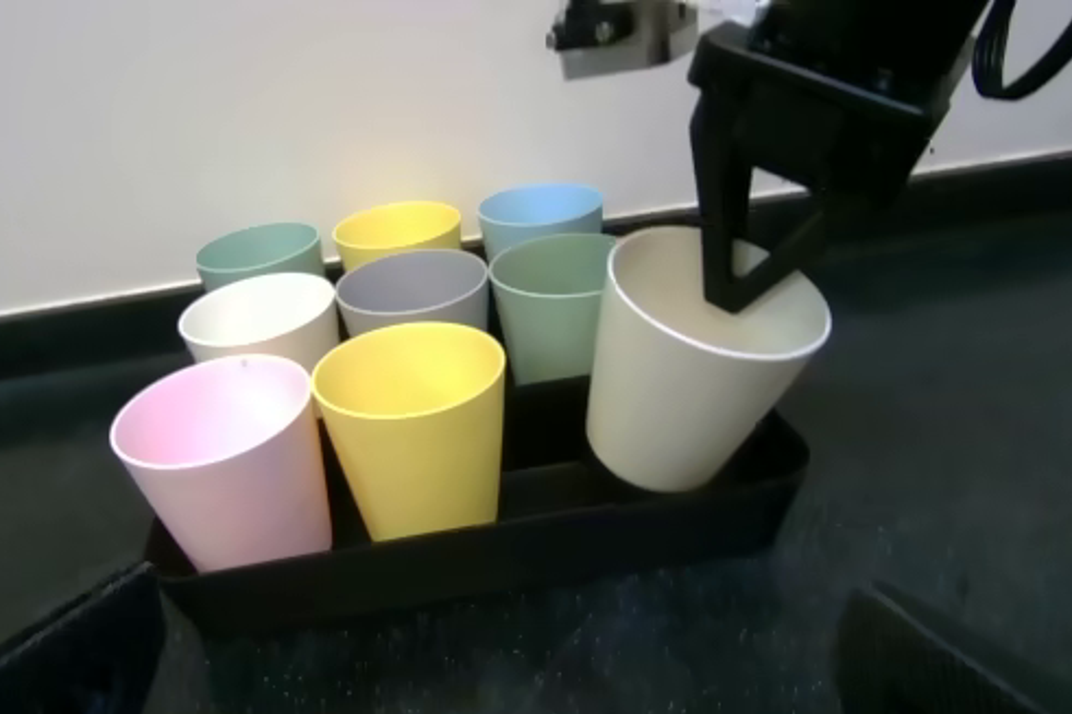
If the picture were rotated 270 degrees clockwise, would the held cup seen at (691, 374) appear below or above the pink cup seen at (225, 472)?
above

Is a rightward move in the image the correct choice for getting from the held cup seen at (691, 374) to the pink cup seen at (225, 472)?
no

